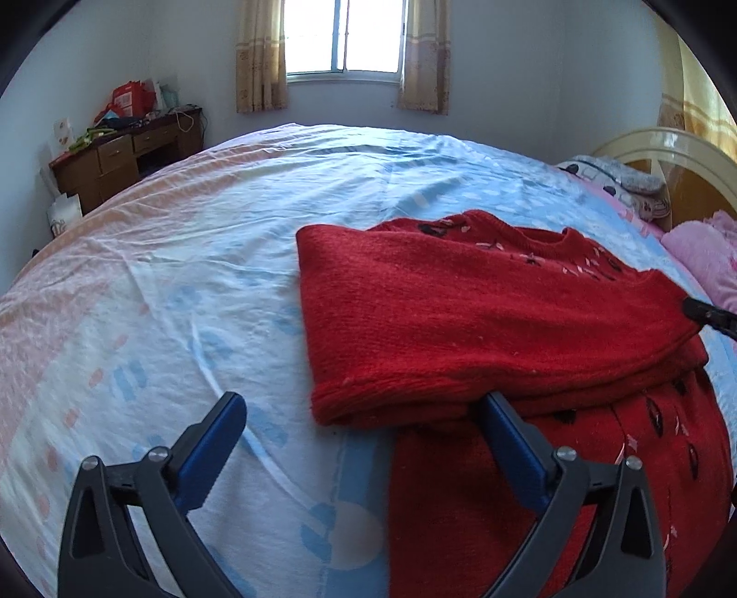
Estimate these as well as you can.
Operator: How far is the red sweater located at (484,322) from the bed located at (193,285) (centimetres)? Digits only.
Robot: 19.5
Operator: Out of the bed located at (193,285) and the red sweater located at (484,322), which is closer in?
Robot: red sweater
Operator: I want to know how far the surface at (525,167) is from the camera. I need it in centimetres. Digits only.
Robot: 69.3
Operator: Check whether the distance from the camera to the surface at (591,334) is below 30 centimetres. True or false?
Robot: True
